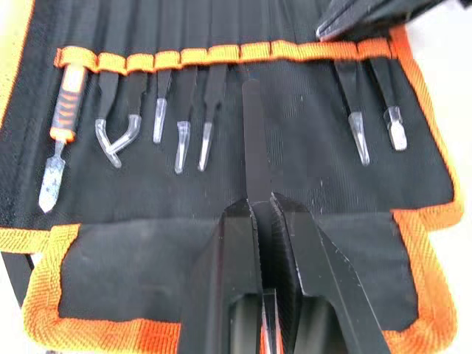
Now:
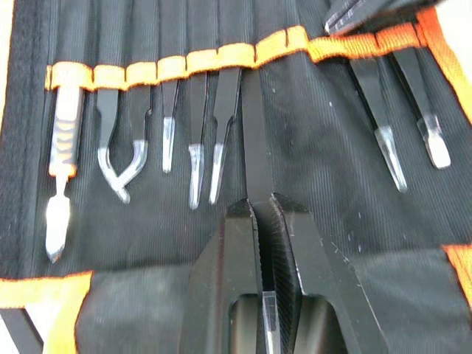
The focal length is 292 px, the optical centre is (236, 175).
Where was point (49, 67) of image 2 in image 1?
[59, 49]
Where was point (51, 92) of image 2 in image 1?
[58, 69]
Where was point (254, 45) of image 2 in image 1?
[239, 45]
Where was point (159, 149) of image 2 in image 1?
[151, 123]
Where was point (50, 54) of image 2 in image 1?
[61, 39]
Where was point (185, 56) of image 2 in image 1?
[179, 51]
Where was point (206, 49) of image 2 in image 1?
[198, 48]
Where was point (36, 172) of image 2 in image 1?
[38, 134]
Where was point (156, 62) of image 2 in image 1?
[154, 54]
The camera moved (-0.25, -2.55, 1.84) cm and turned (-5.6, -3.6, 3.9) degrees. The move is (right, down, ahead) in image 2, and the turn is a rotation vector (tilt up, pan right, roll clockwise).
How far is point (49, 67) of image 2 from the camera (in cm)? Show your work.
Same point in image 1: (59, 49)
Lens distortion: small
Corrected for the turn = (59, 49) rotated by (5.6, 3.6, -3.9) degrees = (67, 31)
Disparity in y = 31 - 67 = -36 px
Pixels from centre = 31 - 175 = -144 px
Depth = (focal length × move down - pixels from centre × move ahead) / disparity = (292 × (-2.55) - (-144) × 1.84) / (-36) = (-744.6 - (-264.96)) / (-36) = -479.64 / (-36) = 13.3 cm
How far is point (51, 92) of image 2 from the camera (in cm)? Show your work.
Same point in image 1: (58, 69)
Lens distortion: small
Corrected for the turn = (58, 69) rotated by (5.6, 3.6, -3.9) degrees = (68, 52)
Disparity in y = 52 - 92 = -40 px
Pixels from centre = 52 - 175 = -123 px
Depth = (focal length × move down - pixels from centre × move ahead) / disparity = (292 × (-2.55) - (-123) × 1.84) / (-40) = (-744.6 - (-226.32)) / (-40) = -518.28 / (-40) = 13.0 cm
